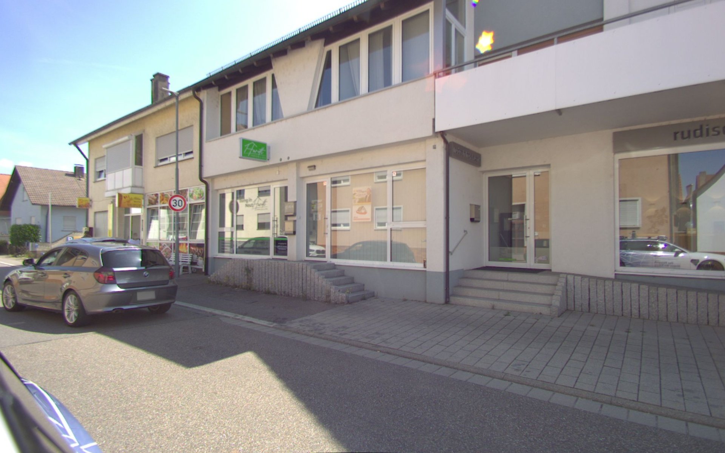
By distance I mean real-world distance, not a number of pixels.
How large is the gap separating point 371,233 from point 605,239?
5.10 m

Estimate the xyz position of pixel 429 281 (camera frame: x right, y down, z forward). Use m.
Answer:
(1.54, 1.16, 7.97)

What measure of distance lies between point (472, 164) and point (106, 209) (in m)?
19.2

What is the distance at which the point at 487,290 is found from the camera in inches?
311

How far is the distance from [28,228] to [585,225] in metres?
39.2

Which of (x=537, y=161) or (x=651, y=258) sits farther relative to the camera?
(x=651, y=258)

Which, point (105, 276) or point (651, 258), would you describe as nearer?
point (105, 276)

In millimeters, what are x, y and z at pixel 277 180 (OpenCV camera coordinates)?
(-2397, -1318, 11332)

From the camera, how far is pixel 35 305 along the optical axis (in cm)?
709

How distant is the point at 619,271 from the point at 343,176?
645cm

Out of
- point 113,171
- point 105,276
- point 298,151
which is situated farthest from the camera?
point 113,171

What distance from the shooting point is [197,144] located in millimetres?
14264

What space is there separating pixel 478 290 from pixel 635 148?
13.3 feet

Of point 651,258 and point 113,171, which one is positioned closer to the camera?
point 651,258

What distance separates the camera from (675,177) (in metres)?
10.5

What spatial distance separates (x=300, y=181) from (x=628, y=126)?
25.5 feet

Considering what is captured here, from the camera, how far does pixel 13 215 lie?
124 ft

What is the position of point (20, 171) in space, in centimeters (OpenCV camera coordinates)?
(-3067, -472, 3436)

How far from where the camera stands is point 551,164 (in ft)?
27.4

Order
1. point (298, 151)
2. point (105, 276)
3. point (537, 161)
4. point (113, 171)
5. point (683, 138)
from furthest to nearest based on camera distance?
point (113, 171) → point (298, 151) → point (537, 161) → point (683, 138) → point (105, 276)

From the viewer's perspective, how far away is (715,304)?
5894 millimetres

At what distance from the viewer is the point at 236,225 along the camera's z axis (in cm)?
1284

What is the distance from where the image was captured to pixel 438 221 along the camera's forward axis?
25.9ft
